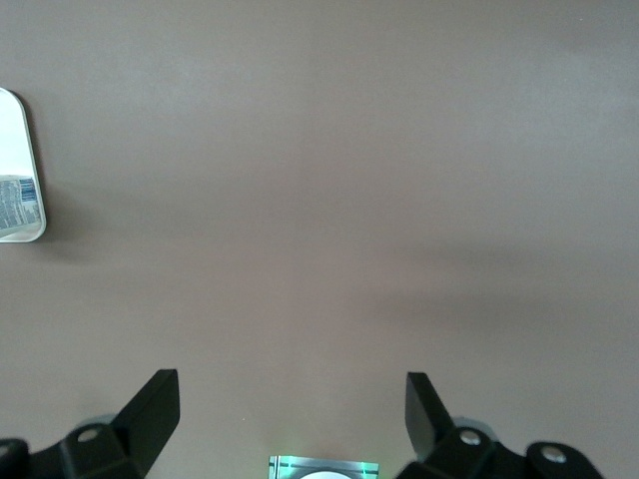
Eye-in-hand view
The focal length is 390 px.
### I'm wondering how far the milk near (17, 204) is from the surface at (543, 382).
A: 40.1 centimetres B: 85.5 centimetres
B

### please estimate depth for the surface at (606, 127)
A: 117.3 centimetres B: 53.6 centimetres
B

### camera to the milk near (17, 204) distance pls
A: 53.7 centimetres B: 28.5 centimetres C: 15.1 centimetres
A

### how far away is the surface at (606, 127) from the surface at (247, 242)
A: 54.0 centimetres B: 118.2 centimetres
A

